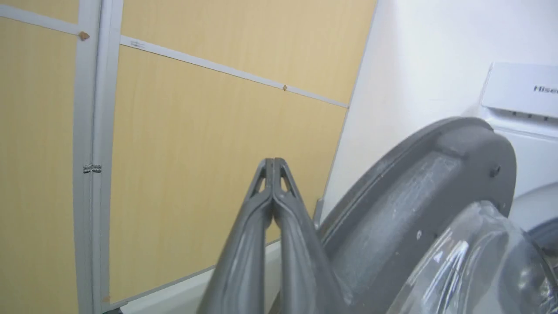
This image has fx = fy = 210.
**Question:** Under 200 millimetres from the camera, the spot at pixel <89, 271>? Reply YES or NO.
**Answer:** NO

**Question:** Work out how far the spot at pixel <150, 225> is from the camera's viewpoint.
**Answer:** The spot at pixel <150, 225> sits about 592 millimetres away.

**Question:** How far does the camera sit from the spot at pixel <65, 118>?
**Answer:** Looks like 384 millimetres.

**Question:** How far off is the spot at pixel <65, 118> from the spot at pixel <134, 64>?
**Answer:** Close to 165 millimetres.

**Question:** What's the depth to the spot at pixel <45, 55>?
**Answer:** Estimated at 337 millimetres.

**Question:** how far is it the spot at pixel <69, 33> to the spot at pixel <372, 45>
**Answer:** It's about 1059 millimetres.

**Question:** How far away from the viewer does the spot at pixel <69, 33> sit?
**Answer:** Around 350 millimetres.

